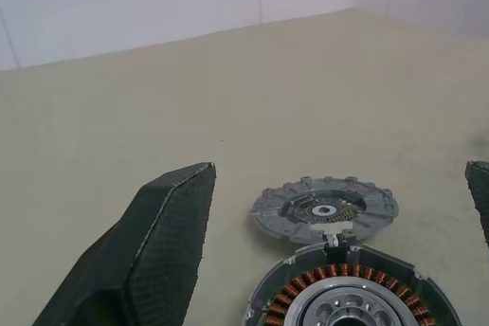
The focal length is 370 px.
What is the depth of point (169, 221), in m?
0.070
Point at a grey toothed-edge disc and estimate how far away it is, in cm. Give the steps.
Location: (292, 211)
Endpoints: (251, 213), (397, 207)
Span in pixels = √((397 - 251)² + (213 - 207)²) = 146 px
Real span ≈ 8.4 cm
Distance = focal length × real span / span in pixels = 370 × 8.4 / 146 = 21.3 cm
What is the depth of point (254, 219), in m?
0.206
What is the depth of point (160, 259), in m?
0.067
